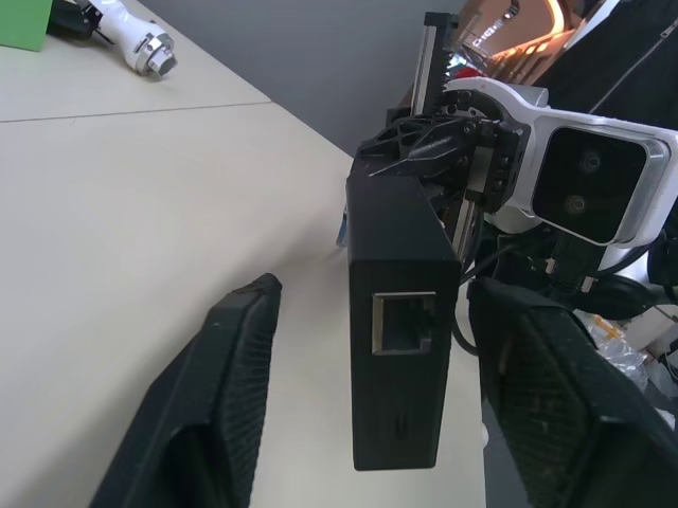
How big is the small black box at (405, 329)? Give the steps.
Real span: about 7.3 cm
Endpoints: (402, 177), (409, 468)
Apparent span = sqrt((409 - 402)^2 + (468 - 177)^2) = 291 px
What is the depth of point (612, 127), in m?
0.147
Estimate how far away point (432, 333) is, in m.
0.086
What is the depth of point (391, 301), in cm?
8.3
